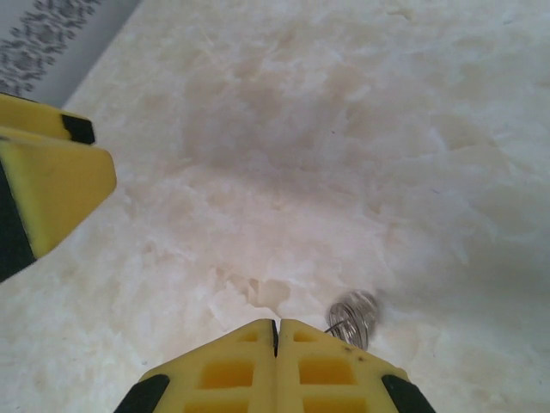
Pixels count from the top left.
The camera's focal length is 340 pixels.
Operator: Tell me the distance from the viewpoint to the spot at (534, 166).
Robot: 233 mm.
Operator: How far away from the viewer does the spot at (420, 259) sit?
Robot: 238 mm.
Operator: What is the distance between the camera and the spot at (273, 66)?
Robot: 392 mm.
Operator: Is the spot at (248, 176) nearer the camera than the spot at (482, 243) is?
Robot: No.
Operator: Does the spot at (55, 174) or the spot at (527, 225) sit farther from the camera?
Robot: The spot at (527, 225).
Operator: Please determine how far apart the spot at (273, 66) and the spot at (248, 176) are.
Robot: 147 mm.
